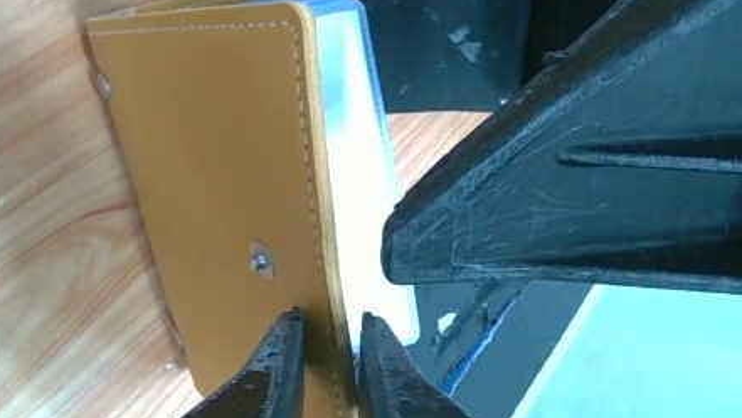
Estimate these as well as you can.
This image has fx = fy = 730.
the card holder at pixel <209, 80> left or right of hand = Left
